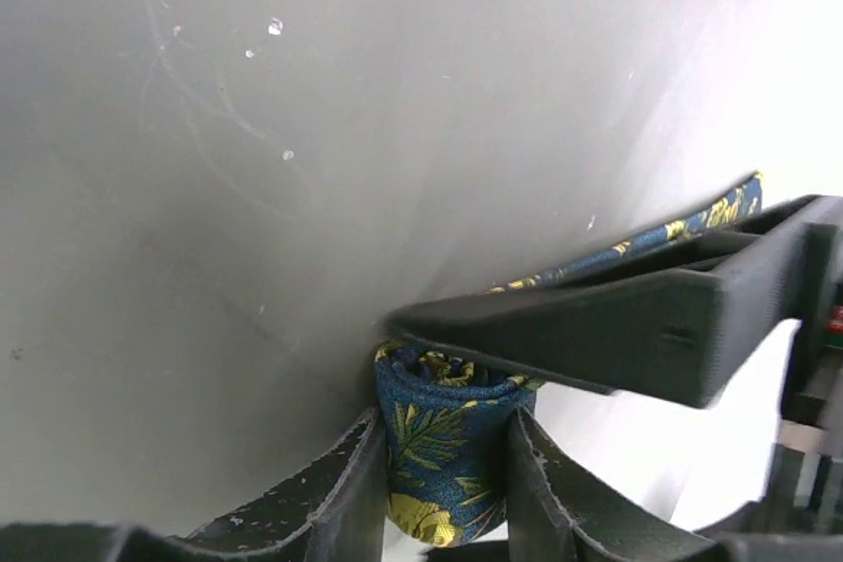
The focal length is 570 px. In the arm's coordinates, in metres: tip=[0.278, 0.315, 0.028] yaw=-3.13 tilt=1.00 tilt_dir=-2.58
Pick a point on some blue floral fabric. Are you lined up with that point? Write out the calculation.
Blue floral fabric: at (449, 406)
Where the gripper would land, going straight down: (400, 396)
Error right in the image: about -0.016 m, after correcting for the viewing angle (in raw pixels, the point is right of the landing spot)
Error up in the image: about 0.015 m
Image right, in the arm's axes = (cos(yaw), sin(yaw)) = (cos(-3.13), sin(-3.13)) = (-1.000, -0.012)
Image up, in the arm's axes = (-sin(yaw), cos(yaw)) = (0.012, -1.000)
Move = error right * image right + error up * image up = -0.016 * (-1.000, -0.012) + 0.015 * (0.012, -1.000) = (0.016, -0.015) m
Target = tip + move = (0.278, 0.315) + (0.016, -0.015) = (0.294, 0.300) m
Distance to move = sqrt(0.016^2 + (-0.015)^2) = 0.022 m
Lined up (within 0.02 m)? 0.022 >= 0.02, so no
